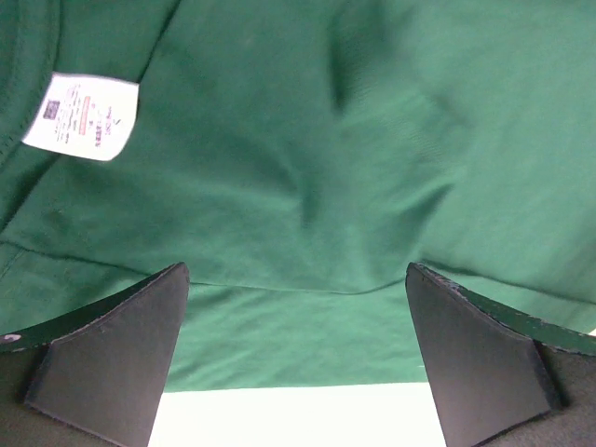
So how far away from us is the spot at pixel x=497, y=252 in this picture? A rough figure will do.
0.29 m.
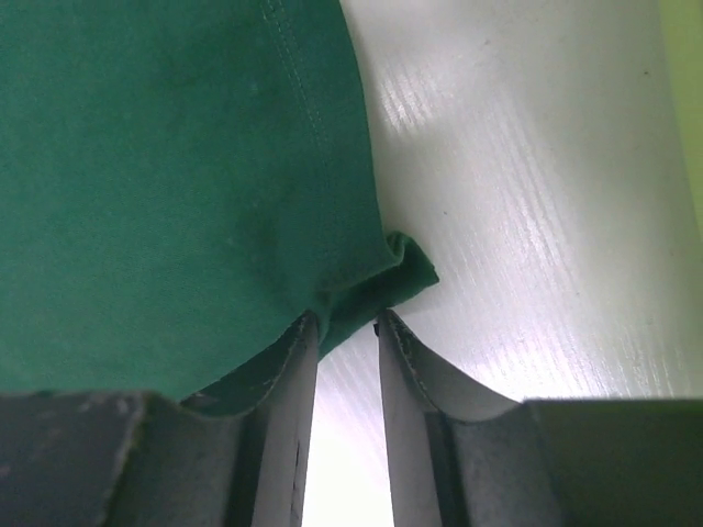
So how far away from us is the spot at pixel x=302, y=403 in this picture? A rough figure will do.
0.10 m.
